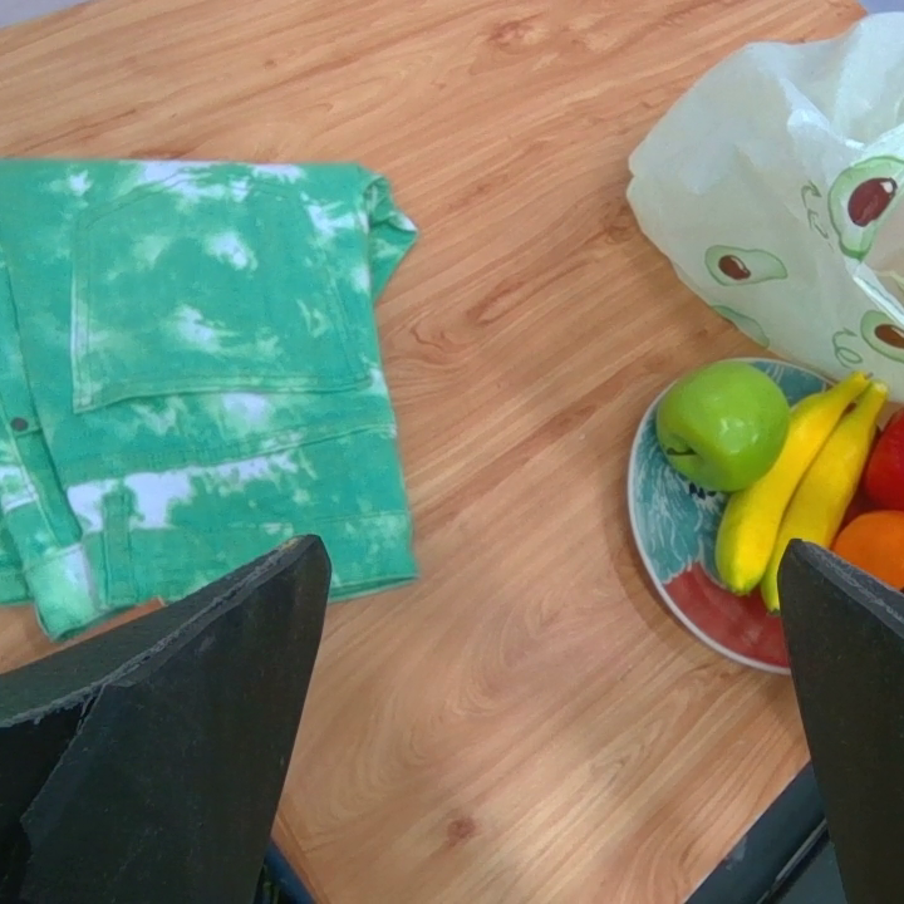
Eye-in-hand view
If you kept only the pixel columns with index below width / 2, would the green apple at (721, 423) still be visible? no
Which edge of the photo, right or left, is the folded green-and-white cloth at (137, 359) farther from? right
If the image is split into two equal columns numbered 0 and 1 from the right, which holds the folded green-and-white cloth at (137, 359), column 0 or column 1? column 1
